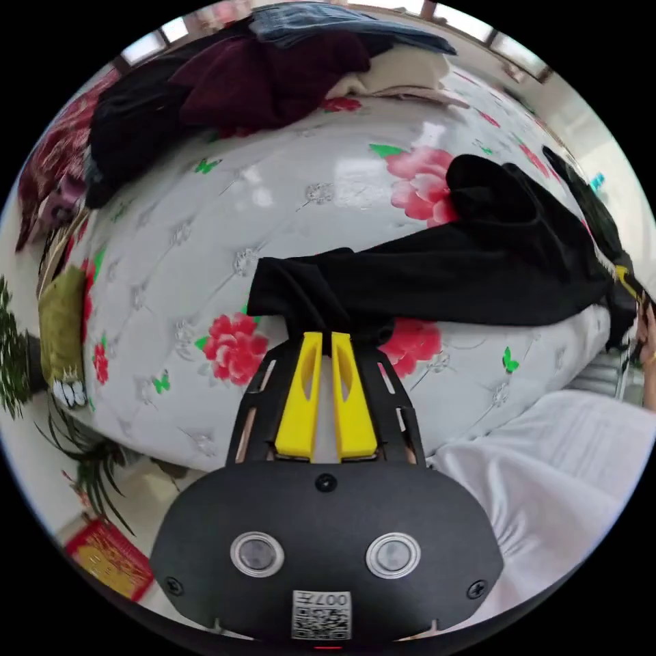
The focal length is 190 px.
<question>50 centimetres: is the spot at pixel [379, 174] farther than that from the camera?</question>
<answer>no</answer>
<question>Compute the depth of the flowered bed near [273, 198] in camera coordinates. (Unit: cm) Answer in a sentence.</question>
<answer>The camera is 19.5 centimetres from the flowered bed near [273, 198].</answer>
